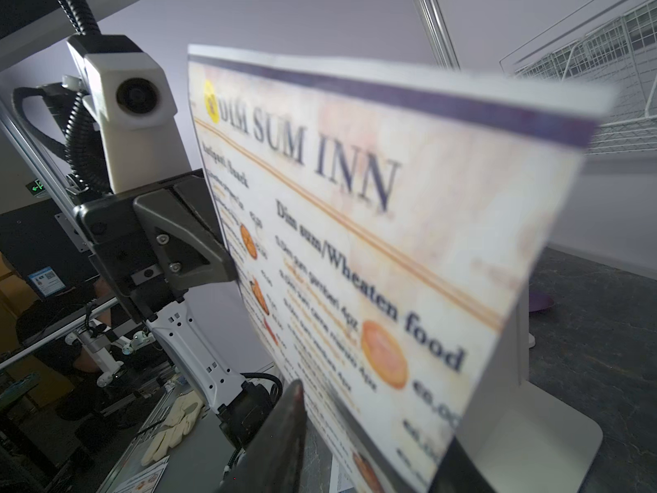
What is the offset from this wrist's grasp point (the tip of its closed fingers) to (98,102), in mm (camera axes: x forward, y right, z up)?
(59, -129, 119)

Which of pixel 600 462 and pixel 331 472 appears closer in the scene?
pixel 600 462

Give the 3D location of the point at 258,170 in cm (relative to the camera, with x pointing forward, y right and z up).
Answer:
(7.9, -1.9, 2.0)

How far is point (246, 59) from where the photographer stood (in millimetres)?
69

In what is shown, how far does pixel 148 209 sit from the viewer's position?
0.168 metres

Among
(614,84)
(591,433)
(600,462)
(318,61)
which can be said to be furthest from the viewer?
(614,84)

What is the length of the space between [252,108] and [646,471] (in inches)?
18.43

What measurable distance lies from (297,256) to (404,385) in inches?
1.63

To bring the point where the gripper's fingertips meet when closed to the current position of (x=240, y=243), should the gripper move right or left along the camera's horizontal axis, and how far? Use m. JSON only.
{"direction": "left", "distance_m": 0.047}

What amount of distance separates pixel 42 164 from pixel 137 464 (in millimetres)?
728

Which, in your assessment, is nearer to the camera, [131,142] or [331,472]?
[131,142]

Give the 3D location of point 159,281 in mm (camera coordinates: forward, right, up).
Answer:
(199, -113, -22)

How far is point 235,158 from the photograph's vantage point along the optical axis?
0.089 m

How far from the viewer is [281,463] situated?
6.8 centimetres

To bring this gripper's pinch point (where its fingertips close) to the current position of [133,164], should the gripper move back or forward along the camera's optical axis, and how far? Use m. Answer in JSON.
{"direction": "forward", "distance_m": 0.089}

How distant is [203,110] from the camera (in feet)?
0.323

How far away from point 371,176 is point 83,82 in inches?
7.64

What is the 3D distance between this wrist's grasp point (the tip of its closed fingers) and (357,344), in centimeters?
3.7

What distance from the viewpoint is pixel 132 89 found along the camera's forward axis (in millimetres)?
155

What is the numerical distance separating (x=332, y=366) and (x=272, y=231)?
1.68 inches

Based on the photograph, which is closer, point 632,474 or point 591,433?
point 632,474

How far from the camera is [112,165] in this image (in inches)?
7.01

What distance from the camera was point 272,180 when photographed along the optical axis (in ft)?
0.244

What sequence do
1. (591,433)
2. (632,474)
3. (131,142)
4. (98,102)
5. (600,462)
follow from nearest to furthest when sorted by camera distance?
(98,102) < (131,142) < (632,474) < (600,462) < (591,433)

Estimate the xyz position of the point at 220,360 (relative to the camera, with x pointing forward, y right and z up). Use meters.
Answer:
(0.523, -0.192, -0.190)

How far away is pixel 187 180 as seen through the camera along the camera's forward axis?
19.2cm

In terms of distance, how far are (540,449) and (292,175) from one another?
448mm
